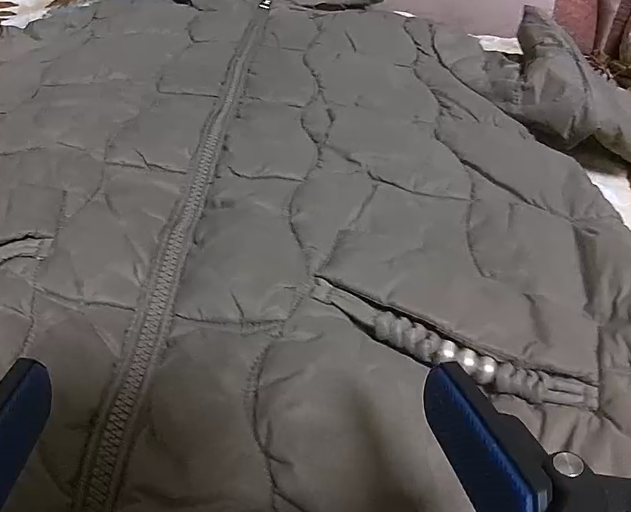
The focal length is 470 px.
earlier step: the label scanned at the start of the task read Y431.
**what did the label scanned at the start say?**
the label said Y431.

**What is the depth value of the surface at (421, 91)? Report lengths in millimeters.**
Somewhere near 355 mm.

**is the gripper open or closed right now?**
it's open

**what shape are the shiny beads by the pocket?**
the shiny beads are round.

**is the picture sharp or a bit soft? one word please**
soft

